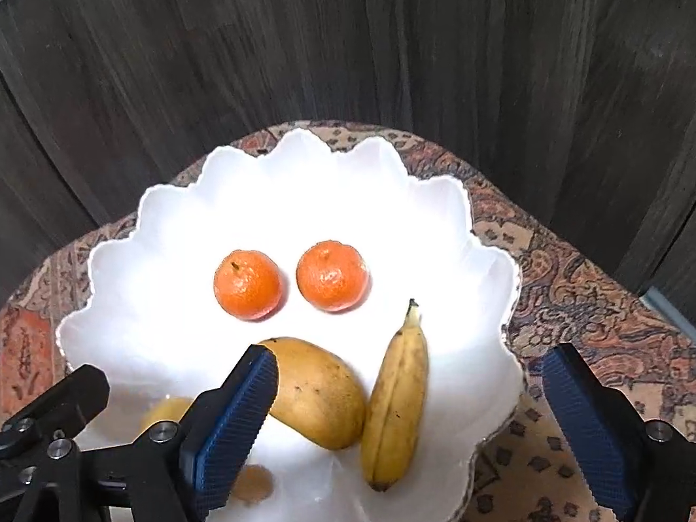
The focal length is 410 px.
How wide is the banana, so I know how far to open the claw? Roughly is fine.
Somewhere near 27mm.
Straight-line distance, the mango at (316, 393) to the small brownish fruit at (254, 483)? Roughly is fine.
I get 69mm.
Using depth, how far is the banana at (398, 403) from the white scalloped bowl at (456, 239)? Roughly is fine.
approx 98mm
